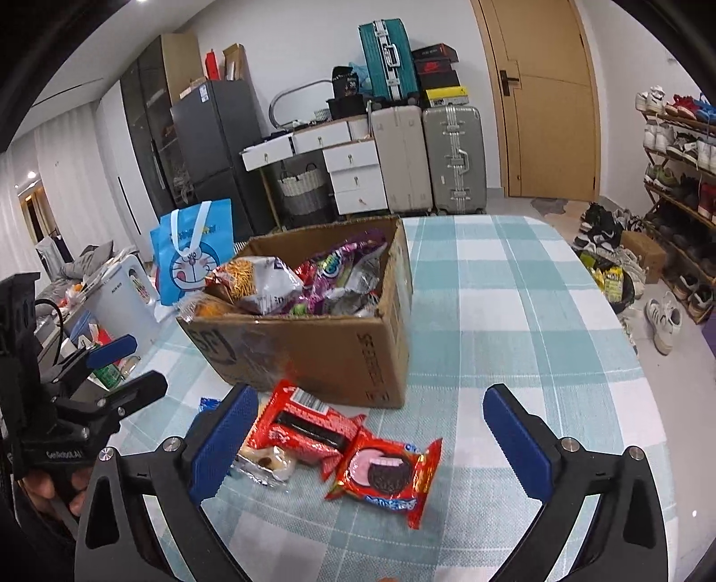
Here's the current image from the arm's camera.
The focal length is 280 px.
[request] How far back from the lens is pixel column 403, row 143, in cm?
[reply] 164.9cm
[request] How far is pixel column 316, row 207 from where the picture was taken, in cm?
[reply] 245.7cm
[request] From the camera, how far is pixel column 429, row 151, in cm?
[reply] 164.5cm
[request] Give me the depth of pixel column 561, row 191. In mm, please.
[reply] 1876mm
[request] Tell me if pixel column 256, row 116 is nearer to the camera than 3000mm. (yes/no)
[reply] yes
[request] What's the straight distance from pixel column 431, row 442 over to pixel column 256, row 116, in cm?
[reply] 284.3cm
